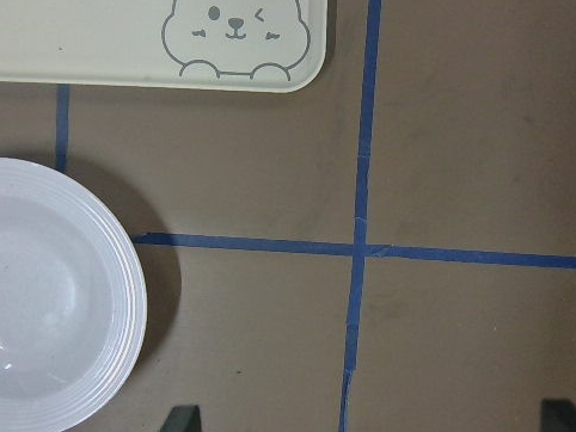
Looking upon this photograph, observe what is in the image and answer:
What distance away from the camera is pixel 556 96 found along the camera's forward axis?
42.6cm

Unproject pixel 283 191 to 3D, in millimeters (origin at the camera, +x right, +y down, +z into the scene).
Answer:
(-3, -20, 450)

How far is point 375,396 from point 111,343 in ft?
0.722

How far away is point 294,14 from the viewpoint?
1.420ft

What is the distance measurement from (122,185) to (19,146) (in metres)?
0.088

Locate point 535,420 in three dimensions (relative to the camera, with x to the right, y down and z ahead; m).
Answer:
(0.211, 0.175, 0.456)

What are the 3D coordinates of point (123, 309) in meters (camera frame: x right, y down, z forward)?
(-0.128, 0.073, 0.444)

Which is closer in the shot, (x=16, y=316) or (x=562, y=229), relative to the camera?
(x=562, y=229)

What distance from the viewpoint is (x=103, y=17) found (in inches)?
17.48

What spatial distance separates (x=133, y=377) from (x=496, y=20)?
417 mm

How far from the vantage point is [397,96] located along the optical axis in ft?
1.428

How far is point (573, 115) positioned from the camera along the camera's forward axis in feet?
1.400

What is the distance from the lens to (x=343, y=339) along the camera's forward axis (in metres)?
0.460

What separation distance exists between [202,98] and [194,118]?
0.018m

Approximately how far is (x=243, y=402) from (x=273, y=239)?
0.466 feet

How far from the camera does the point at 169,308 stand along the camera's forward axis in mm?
468

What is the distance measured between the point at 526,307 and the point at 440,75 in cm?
20.4

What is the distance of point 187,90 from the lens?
446 millimetres

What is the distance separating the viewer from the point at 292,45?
0.435m

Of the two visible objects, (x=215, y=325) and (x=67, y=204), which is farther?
(x=215, y=325)
